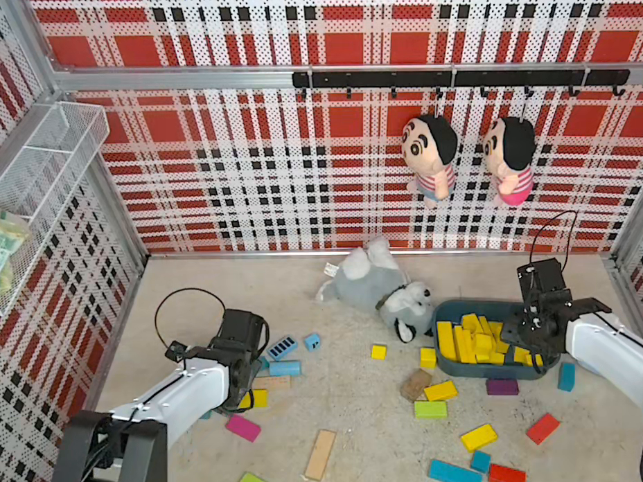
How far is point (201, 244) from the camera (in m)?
1.269
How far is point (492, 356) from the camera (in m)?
1.010
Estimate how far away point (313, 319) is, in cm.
111.2
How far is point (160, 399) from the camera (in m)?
0.547
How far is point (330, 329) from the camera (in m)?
1.094
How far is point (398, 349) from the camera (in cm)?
105.9
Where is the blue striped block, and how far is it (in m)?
(284, 345), 1.054 m
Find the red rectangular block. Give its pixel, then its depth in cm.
(513, 479), 88.6 cm
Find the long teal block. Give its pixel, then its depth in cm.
(447, 472), 89.2 cm
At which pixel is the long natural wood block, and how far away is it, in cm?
(316, 469), 89.2 cm
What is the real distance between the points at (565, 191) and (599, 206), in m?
0.099
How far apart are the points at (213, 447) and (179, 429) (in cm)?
38.6
